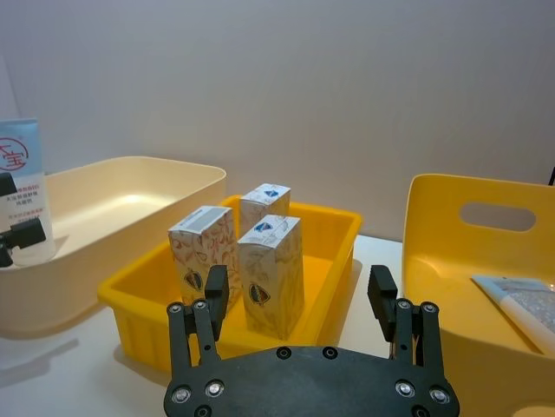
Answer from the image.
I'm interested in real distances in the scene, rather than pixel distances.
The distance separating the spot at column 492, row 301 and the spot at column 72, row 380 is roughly 41.9 centimeters.
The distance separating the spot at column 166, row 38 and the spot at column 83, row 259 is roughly 37.6 centimeters.
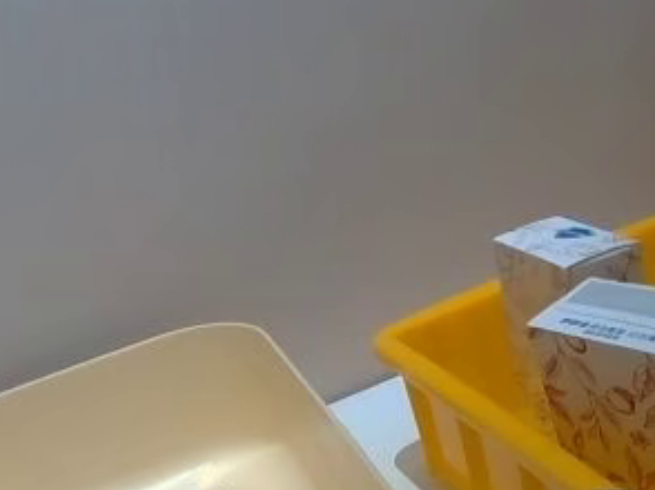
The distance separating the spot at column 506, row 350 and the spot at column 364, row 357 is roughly 11.8 centimeters.
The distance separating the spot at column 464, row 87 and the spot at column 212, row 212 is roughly 15.6 centimeters.
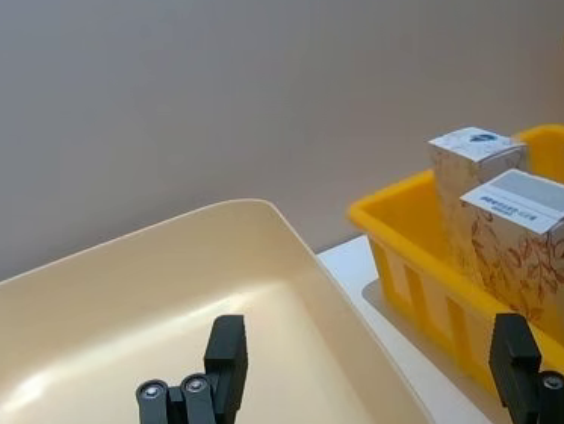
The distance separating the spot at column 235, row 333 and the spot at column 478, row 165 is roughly 20.1 centimeters.
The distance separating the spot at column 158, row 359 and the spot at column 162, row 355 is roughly 0.6 centimeters.
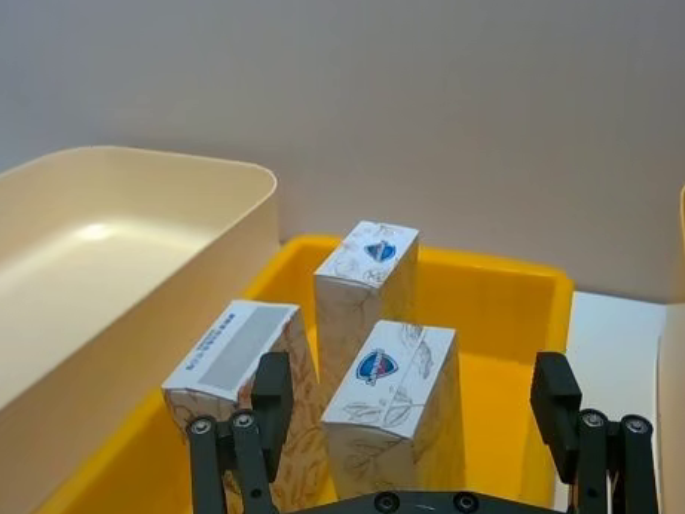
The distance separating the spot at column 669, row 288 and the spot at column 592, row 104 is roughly 14.9 centimeters.
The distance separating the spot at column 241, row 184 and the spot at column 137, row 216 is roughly 13.2 centimeters.
